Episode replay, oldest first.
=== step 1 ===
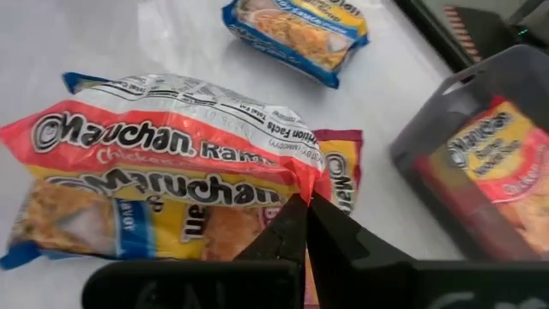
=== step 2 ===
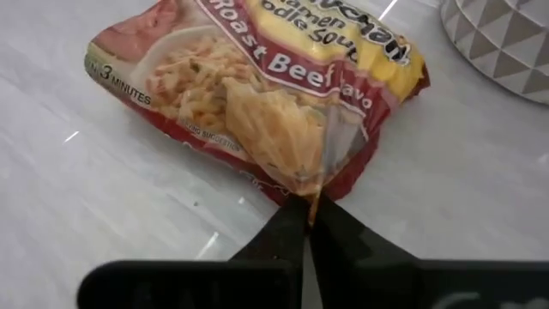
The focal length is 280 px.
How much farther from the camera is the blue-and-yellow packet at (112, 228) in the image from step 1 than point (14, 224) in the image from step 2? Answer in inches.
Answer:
2.2 inches.
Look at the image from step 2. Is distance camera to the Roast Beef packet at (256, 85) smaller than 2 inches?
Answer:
No.
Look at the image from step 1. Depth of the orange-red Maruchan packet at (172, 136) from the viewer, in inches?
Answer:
Roughly 3.8 inches.
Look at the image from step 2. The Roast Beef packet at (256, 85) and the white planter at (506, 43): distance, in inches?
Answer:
Roughly 5.6 inches.
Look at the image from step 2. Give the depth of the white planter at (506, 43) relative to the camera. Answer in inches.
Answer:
Roughly 5.7 inches.
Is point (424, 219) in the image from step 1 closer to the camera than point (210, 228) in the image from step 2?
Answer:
No.
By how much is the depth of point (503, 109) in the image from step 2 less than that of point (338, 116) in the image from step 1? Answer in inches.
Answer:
4.5 inches.
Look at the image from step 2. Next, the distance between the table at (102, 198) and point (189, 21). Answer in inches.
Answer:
Roughly 3.1 inches.
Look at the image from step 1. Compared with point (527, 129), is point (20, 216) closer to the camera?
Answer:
Yes.
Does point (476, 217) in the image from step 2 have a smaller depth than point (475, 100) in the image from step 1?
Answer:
Yes.
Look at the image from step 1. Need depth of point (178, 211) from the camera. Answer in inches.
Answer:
Roughly 6.7 inches.
